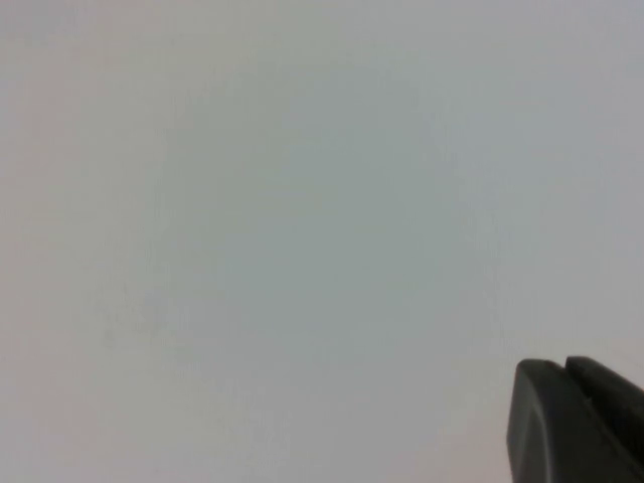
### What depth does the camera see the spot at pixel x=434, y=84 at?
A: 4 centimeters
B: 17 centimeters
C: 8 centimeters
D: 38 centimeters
D

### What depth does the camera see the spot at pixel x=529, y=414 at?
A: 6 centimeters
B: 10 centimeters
B

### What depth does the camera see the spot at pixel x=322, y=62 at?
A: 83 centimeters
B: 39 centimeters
B

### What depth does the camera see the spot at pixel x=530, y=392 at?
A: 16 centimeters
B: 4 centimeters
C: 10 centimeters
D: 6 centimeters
C

